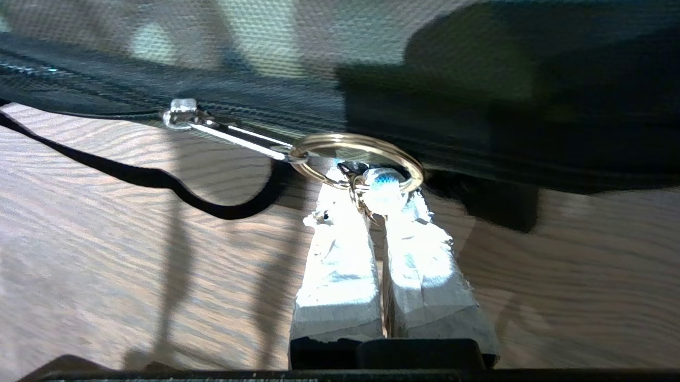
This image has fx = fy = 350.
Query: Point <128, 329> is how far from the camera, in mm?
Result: ~352 mm
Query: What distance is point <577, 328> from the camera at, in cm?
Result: ~24.4 cm
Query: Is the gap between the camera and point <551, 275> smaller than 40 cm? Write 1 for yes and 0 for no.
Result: 1
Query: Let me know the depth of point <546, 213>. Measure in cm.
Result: ~23.0 cm
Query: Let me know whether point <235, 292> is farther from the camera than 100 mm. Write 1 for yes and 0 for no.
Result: 1
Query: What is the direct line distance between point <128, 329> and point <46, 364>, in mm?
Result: ~130 mm
